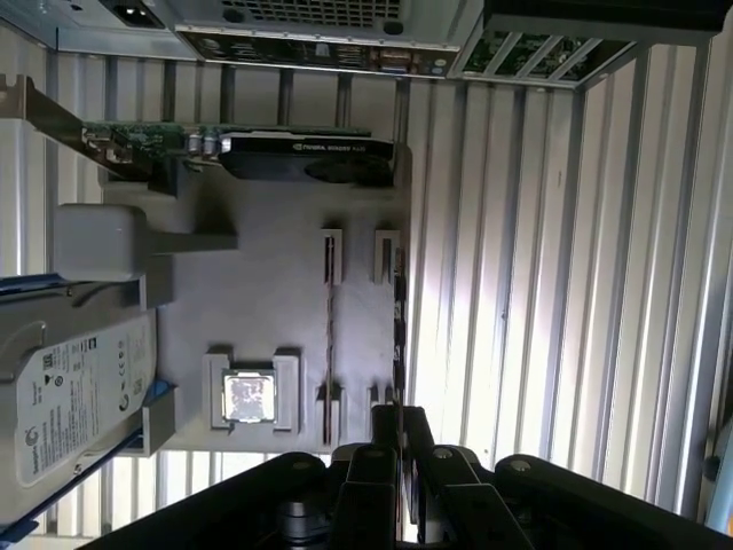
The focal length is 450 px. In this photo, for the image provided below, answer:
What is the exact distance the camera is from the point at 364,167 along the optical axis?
24.6 cm

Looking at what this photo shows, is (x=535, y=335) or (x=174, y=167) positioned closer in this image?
(x=174, y=167)

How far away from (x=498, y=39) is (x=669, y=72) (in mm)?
150

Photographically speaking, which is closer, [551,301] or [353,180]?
[353,180]

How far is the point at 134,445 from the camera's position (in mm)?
281

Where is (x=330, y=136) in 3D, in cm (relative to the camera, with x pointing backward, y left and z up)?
(-22.7, 1.8, 7.2)

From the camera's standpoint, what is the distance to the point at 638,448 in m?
0.33

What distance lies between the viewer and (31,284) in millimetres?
198

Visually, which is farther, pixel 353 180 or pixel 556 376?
pixel 556 376

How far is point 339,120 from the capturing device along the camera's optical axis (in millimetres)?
301

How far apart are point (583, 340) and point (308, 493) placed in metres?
0.27

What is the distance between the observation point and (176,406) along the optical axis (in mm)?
314

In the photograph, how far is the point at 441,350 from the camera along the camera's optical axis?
1.038 ft

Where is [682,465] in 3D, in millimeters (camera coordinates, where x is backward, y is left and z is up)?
(-327, -230, -136)

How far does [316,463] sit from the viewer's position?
10.9 cm

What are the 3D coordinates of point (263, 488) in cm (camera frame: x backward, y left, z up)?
(-9.8, 2.3, -4.6)

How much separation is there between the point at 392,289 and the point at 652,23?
0.636ft

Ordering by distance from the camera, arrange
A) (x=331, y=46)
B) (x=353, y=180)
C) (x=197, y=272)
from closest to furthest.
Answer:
(x=331, y=46) → (x=353, y=180) → (x=197, y=272)

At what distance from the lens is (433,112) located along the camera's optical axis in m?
0.30

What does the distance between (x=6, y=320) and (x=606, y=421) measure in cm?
36.0

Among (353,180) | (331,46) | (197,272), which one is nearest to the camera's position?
(331,46)

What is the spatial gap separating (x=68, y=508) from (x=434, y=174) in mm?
357

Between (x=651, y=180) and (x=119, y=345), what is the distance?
1.174ft
